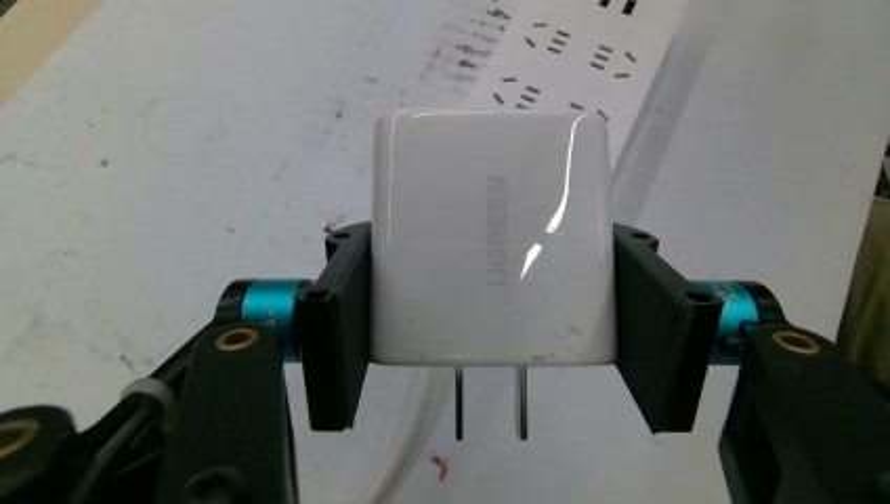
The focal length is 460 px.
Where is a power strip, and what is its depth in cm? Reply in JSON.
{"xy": [571, 51], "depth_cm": 25.2}
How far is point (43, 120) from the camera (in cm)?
29.6
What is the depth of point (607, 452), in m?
0.212
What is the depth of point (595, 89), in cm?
24.3
